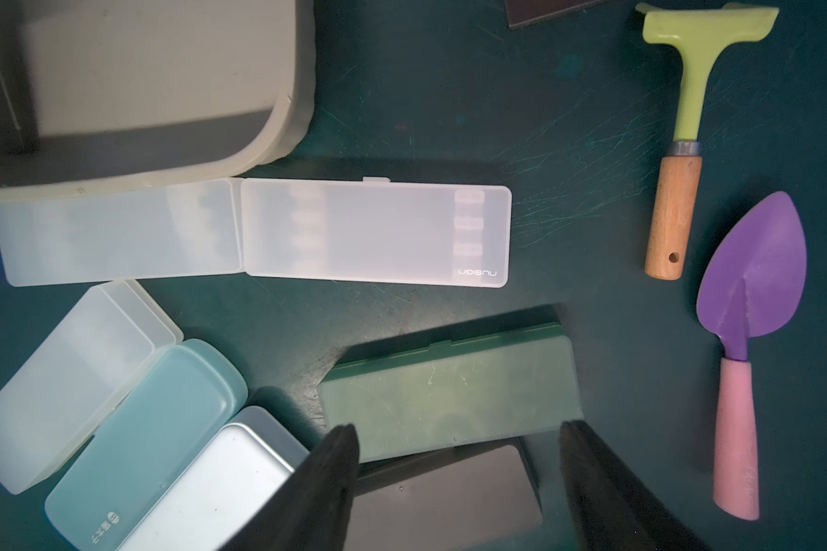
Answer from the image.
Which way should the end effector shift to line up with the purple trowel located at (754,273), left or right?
Right.
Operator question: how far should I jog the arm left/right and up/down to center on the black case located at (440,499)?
14 millimetres to the left / 177 millimetres down.
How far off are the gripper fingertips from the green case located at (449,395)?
Around 150 millimetres.
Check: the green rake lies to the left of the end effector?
No.
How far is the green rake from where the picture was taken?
Around 216 millimetres.
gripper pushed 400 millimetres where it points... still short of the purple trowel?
No.
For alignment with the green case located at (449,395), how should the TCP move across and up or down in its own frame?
6 millimetres to the left / 97 millimetres down.
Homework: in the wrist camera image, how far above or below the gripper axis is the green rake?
27 millimetres up.
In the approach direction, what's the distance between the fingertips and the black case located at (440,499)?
Around 90 millimetres.
